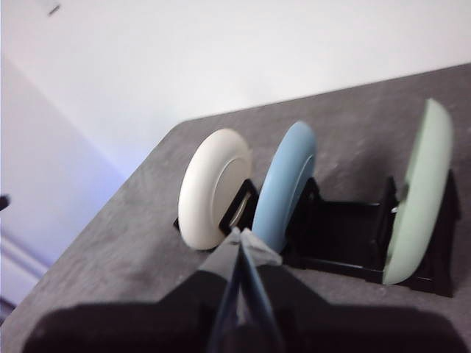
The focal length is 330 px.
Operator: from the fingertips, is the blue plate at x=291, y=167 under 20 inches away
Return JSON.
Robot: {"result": true}
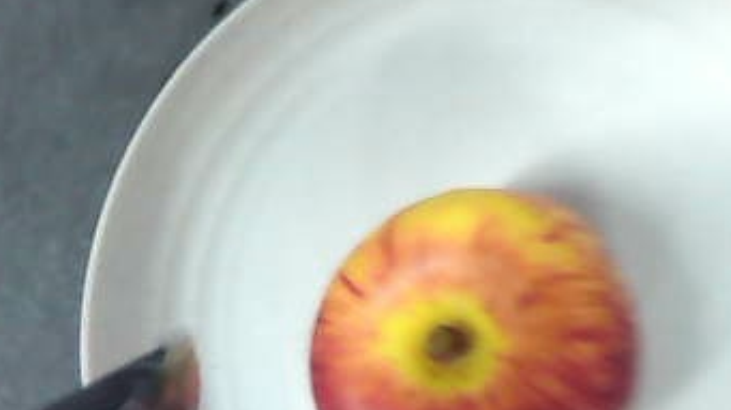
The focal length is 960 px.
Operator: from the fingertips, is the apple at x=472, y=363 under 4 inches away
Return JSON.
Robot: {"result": true}
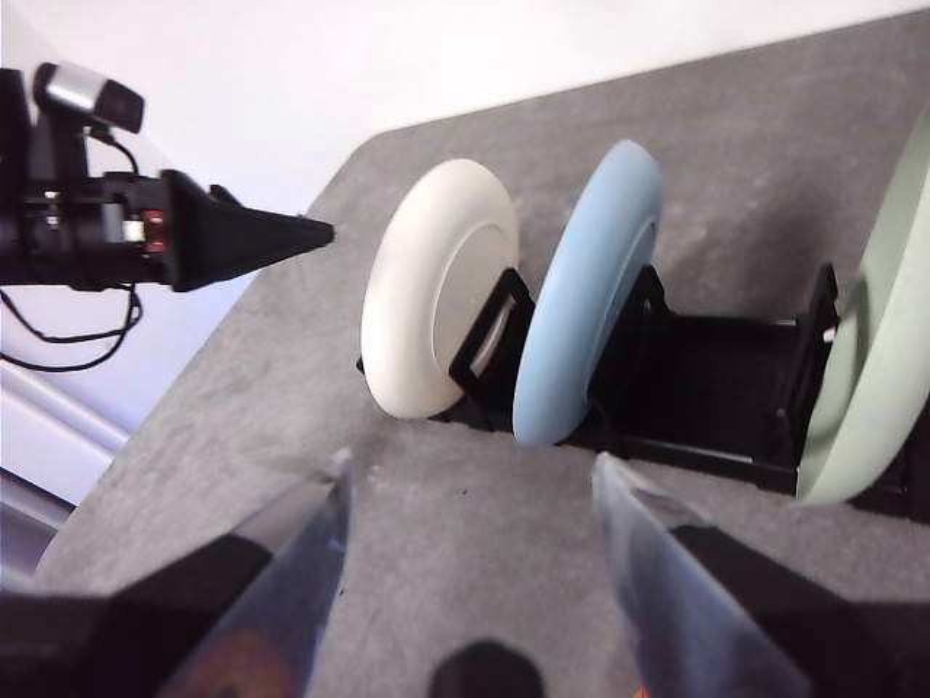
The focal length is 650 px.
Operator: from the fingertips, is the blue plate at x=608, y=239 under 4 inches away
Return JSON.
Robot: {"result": false}
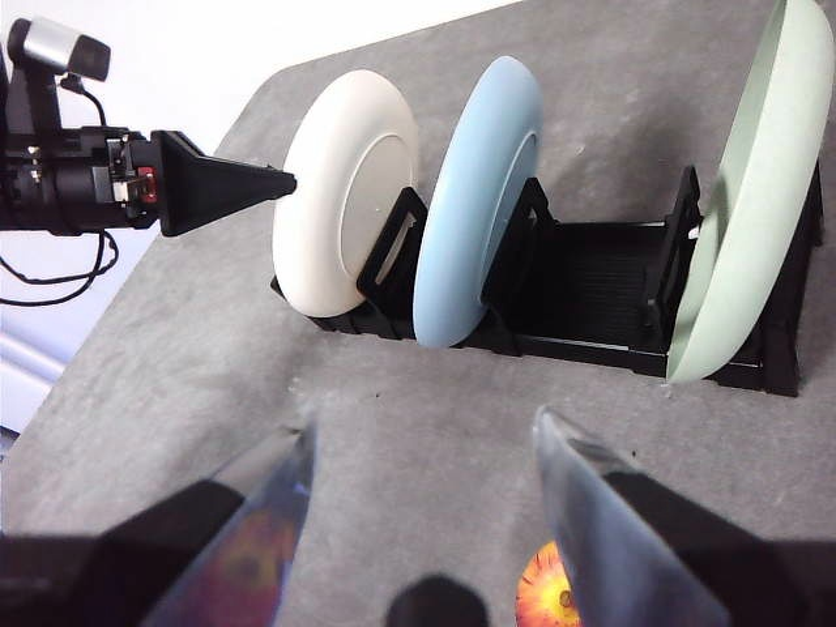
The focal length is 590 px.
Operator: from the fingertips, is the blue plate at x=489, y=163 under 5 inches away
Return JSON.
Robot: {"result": false}
